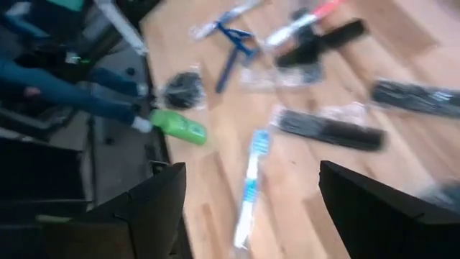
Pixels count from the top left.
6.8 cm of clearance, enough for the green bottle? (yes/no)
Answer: yes
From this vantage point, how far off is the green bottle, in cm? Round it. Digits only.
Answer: 34
